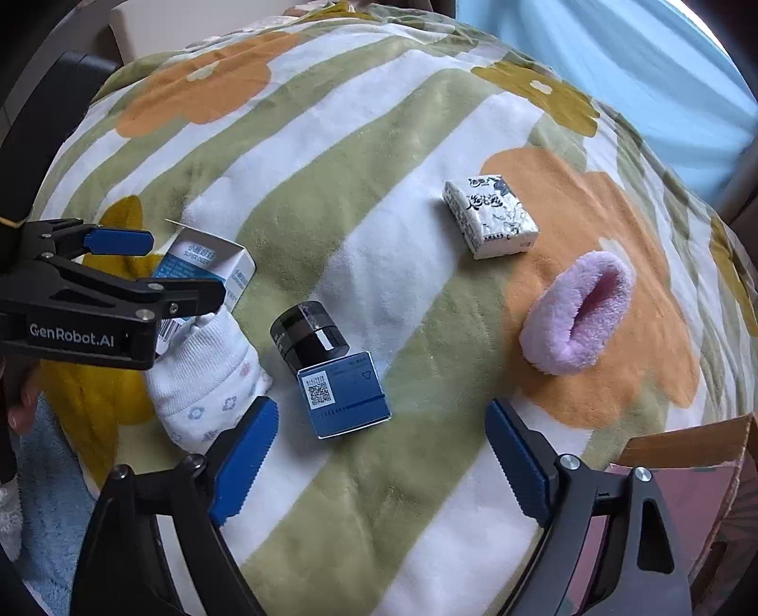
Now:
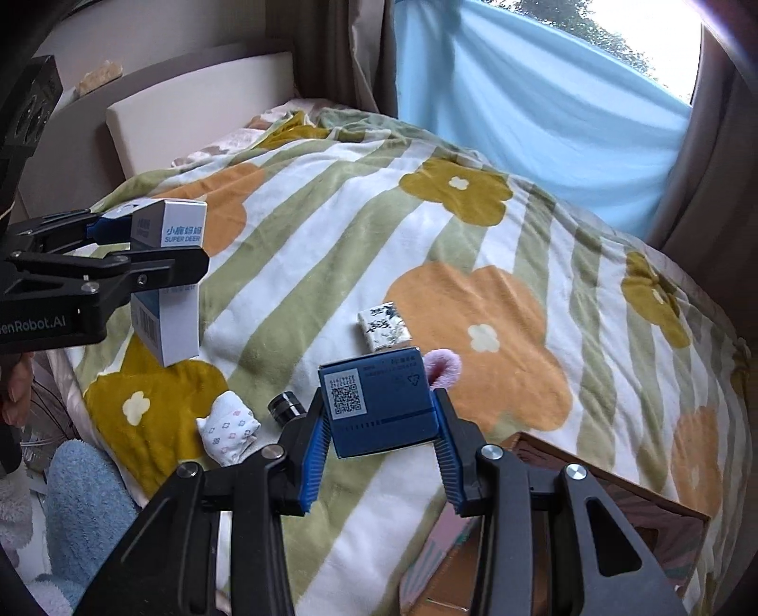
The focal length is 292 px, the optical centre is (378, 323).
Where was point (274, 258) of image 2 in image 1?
[306, 113]
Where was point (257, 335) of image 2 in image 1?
[264, 206]
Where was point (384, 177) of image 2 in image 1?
[453, 63]
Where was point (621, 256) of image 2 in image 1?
[705, 216]
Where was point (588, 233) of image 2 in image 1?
[676, 181]
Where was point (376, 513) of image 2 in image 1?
[461, 539]
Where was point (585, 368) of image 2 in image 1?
[704, 330]
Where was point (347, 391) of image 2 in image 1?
moved
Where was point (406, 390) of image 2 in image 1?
moved
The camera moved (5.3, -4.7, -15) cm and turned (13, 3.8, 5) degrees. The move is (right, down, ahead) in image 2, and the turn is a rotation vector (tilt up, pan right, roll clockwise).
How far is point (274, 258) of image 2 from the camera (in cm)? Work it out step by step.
Match in image 1: (306, 113)
Lens distortion: too large to triangulate
Estimated depth ≈ 41.6 cm
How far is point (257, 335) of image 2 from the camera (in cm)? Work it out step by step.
Match in image 1: (264, 206)
Lens distortion: too large to triangulate
Estimated depth ≈ 34.3 cm
